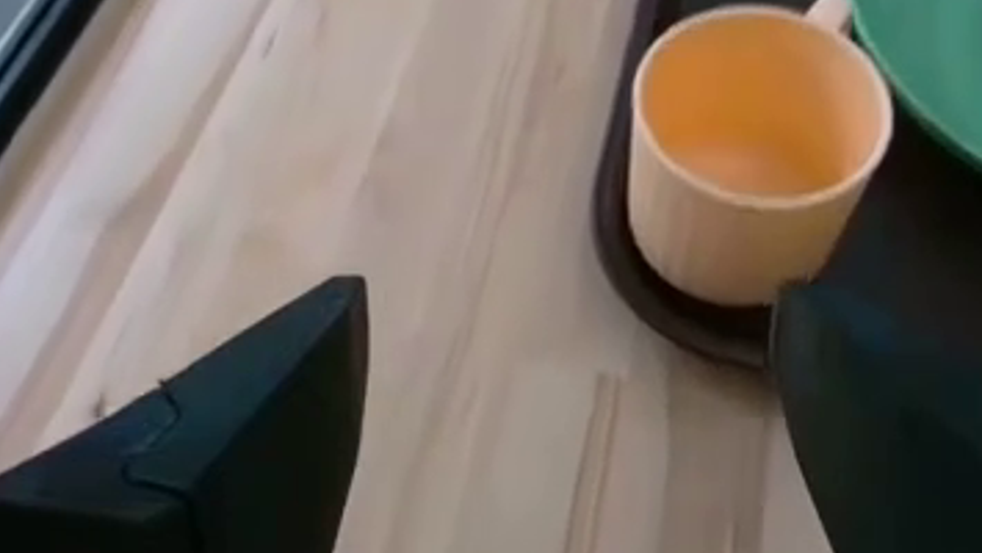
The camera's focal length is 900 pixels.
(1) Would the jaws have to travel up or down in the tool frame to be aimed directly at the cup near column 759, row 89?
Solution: down
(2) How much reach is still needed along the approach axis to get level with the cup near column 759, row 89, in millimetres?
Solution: ~244 mm
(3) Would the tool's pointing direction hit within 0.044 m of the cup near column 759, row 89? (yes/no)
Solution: no
